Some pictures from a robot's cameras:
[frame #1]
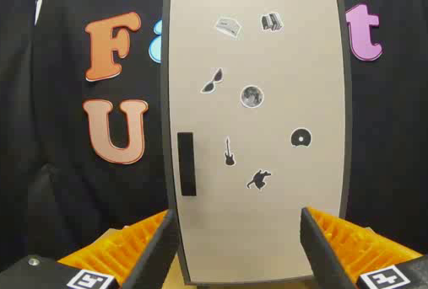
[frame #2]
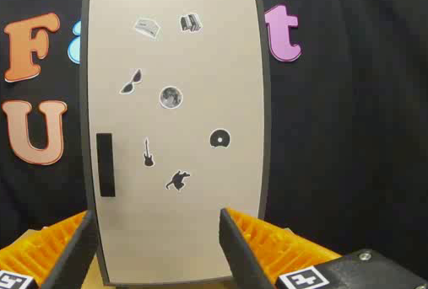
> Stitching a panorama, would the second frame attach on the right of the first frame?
yes
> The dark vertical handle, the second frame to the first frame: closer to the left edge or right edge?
right edge
